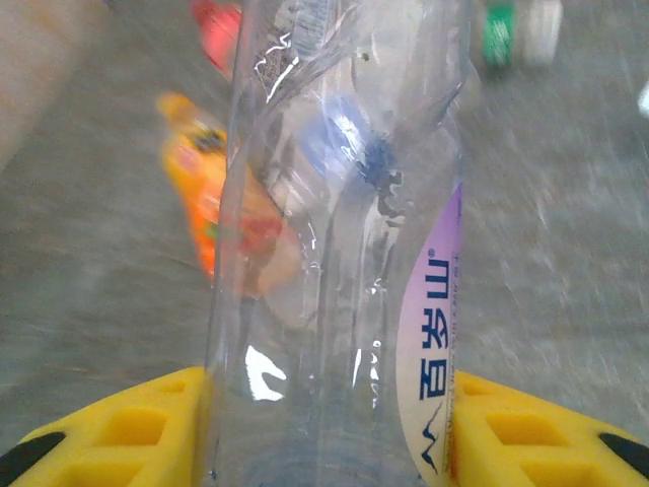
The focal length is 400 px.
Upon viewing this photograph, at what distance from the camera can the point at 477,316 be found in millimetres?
242

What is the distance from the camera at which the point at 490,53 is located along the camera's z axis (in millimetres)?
290

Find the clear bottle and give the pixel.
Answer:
(335, 203)

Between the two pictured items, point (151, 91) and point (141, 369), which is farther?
point (151, 91)

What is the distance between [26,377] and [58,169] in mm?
231

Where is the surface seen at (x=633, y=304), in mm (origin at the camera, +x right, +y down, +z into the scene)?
(170, 36, 219)

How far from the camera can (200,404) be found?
0.243 ft

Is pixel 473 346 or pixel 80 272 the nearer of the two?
pixel 473 346

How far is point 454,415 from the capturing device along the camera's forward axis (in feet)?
0.24

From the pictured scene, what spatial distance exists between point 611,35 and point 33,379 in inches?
21.01

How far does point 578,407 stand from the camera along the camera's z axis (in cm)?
20.7

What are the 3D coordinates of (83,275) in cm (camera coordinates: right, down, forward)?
(-22.3, 3.2, 35.7)

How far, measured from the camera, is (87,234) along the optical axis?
1.246ft

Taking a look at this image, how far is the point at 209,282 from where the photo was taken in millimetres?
312

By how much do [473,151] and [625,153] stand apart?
0.311ft

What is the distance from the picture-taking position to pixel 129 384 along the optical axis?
0.965 ft

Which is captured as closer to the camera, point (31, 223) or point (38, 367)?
point (38, 367)

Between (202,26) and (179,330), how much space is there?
0.33m
